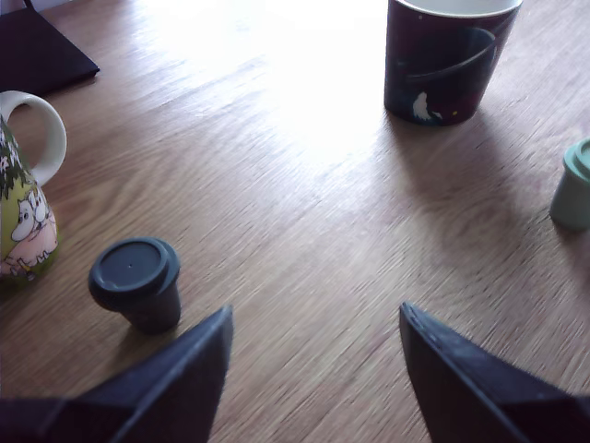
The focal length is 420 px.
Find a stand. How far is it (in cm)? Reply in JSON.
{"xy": [38, 54], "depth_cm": 38.1}
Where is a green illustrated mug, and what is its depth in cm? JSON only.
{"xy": [23, 216], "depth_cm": 19.9}
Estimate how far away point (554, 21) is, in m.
0.41
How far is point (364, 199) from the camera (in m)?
0.25
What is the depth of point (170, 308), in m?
0.19
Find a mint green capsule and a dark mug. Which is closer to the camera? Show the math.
Mint green capsule: pixel (573, 185), depth ≈ 21.5 cm
Dark mug: pixel (447, 54), depth ≈ 25.5 cm
Compare the depths: 21.5 < 25.5
Closer to the camera: mint green capsule
